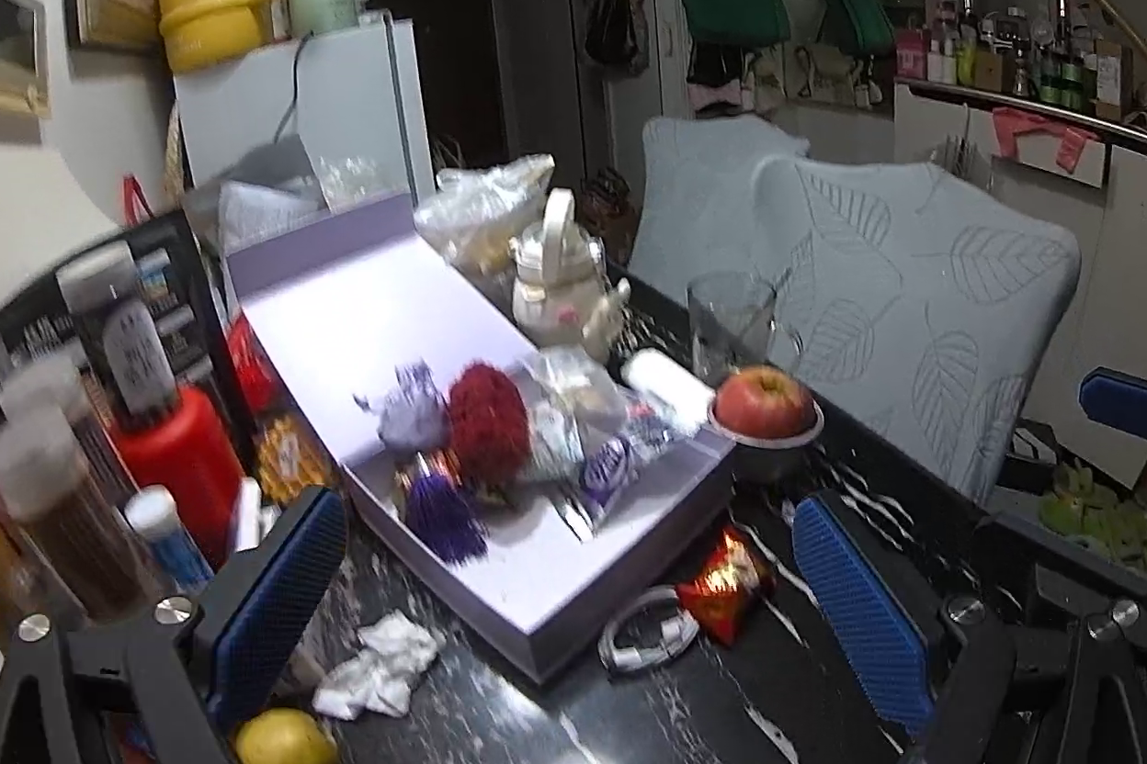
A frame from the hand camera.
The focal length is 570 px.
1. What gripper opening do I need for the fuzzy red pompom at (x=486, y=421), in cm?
In reality, the fuzzy red pompom at (x=486, y=421) is 6.4 centimeters wide.
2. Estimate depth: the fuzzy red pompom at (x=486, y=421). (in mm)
In this image, the depth of the fuzzy red pompom at (x=486, y=421) is roughly 407 millimeters.
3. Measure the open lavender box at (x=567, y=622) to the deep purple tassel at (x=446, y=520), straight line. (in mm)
The estimated distance from the deep purple tassel at (x=446, y=520) to the open lavender box at (x=567, y=622) is 134 millimeters.
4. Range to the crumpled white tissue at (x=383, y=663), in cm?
The crumpled white tissue at (x=383, y=663) is at a depth of 29.7 centimeters.
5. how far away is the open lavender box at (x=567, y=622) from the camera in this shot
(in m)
Relative to the camera, the open lavender box at (x=567, y=622) sits at a depth of 0.302 meters.
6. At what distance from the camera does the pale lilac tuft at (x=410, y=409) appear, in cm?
The estimated depth of the pale lilac tuft at (x=410, y=409) from the camera is 43.0 centimeters.
